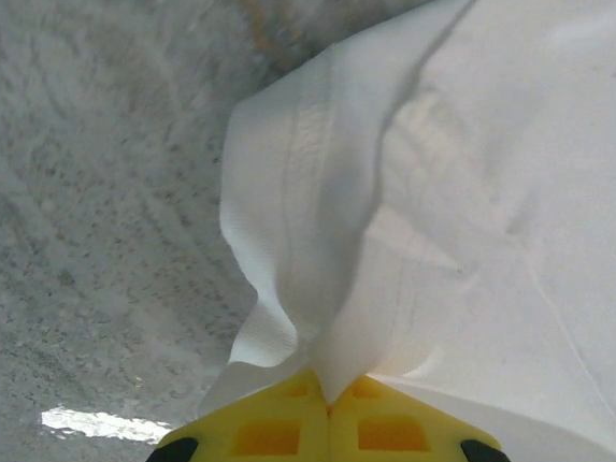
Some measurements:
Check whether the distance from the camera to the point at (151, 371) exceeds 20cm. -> No
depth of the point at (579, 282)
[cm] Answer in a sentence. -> The point at (579, 282) is at a depth of 19cm.
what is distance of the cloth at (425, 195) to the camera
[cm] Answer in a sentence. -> Measured from the camera, the cloth at (425, 195) is 15cm away.
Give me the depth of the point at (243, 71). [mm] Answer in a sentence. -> Relative to the camera, the point at (243, 71) sits at a depth of 120mm.
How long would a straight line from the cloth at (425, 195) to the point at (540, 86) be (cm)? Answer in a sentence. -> The distance from the cloth at (425, 195) to the point at (540, 86) is 7cm.
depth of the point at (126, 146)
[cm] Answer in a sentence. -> Relative to the camera, the point at (126, 146) sits at a depth of 11cm.
